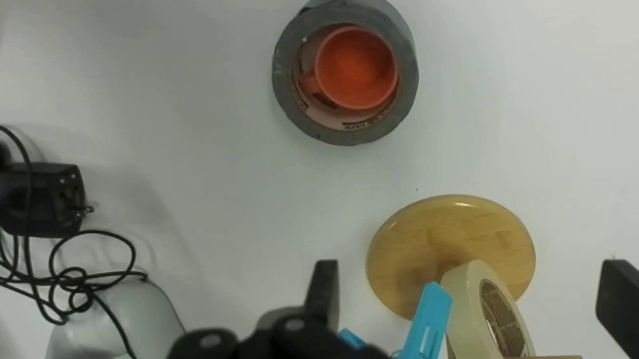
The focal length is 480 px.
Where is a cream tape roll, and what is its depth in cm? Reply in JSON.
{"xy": [489, 337], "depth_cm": 33.4}
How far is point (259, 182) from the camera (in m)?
0.44
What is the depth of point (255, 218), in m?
0.47
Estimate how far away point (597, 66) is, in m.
0.37
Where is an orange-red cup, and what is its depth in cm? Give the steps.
Location: (352, 76)
Edges: (317, 50), (393, 91)
Span in the image = √((393 − 317)² + (91 − 50)²) = 86 px
Actual span ≈ 5.8 cm
Distance = focal length × actual span / span in the image = 480 × 5.8 / 86 = 32.4 cm
